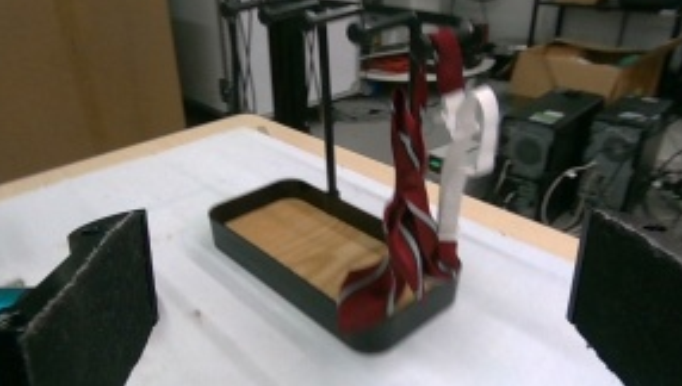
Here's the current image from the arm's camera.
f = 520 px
- Along the viewing direction, how far away is the point at 621,46, in m? Round it.
- 2.9 metres
- Answer this for the image: the wood-lined tray at 308,244 closer to the camera than the point at 335,310? Yes or no?
- no
- Next: the point at 678,91 or the point at 680,158, which is closer to the camera?
- the point at 680,158
- From this vantage point, how far off is the point at 592,58, in m? Round it.
- 2.6 metres
- Checking: how far is the point at 17,158 from my camera right now, in m? Round it.
- 1.8 metres
- How far do you reckon the point at 17,158 is from the wood-lined tray at 308,244, in m? Round it.
- 1.8 metres
